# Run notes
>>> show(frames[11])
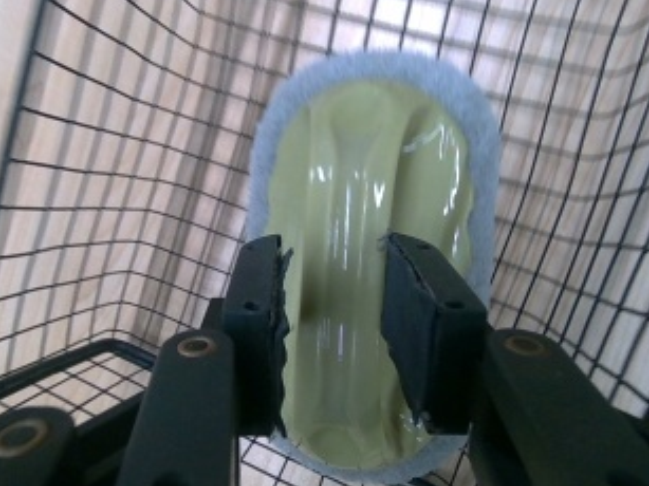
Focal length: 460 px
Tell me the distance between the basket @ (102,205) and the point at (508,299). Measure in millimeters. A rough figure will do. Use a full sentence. The distance separating the basket @ (102,205) and the point at (508,299) is roughly 154 mm.
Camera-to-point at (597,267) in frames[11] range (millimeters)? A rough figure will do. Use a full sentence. The point at (597,267) in frames[11] sits 155 mm from the camera.
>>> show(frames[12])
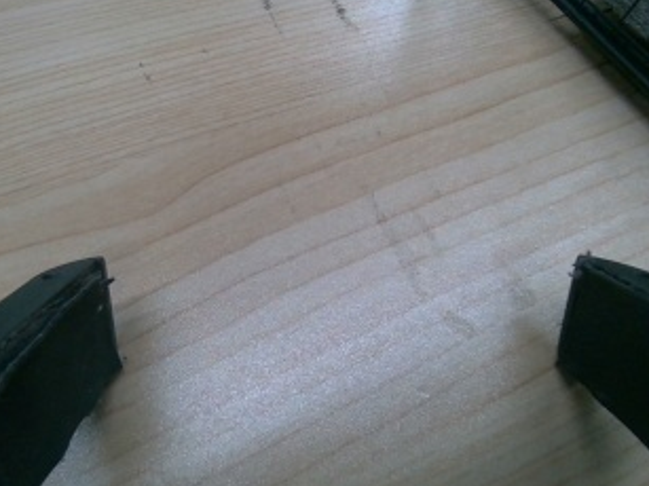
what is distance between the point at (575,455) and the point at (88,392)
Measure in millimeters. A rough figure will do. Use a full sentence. The straight-line distance between the point at (575,455) and the point at (88,392) is 92 mm.
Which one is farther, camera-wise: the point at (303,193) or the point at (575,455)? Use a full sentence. Of the point at (303,193) and the point at (575,455), the camera is farther from the point at (303,193).
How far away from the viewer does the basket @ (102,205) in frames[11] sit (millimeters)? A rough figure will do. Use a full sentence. The basket @ (102,205) in frames[11] sits 175 mm from the camera.
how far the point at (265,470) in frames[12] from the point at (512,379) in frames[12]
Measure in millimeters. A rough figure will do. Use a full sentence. The direct distance between the point at (265,470) in frames[12] and the point at (512,379) in frames[12] works out to 54 mm.
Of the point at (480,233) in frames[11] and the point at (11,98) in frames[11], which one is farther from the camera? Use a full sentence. Of the pair the point at (11,98) in frames[11] and the point at (480,233) in frames[11], the one farther out is the point at (11,98) in frames[11].
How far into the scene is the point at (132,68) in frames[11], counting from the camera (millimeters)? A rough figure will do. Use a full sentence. As far as I can tell, the point at (132,68) in frames[11] is 181 mm from the camera.
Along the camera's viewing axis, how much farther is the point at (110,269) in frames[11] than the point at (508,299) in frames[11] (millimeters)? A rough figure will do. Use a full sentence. Depth-wise, the point at (110,269) in frames[11] exceeds the point at (508,299) in frames[11] by 26 mm.
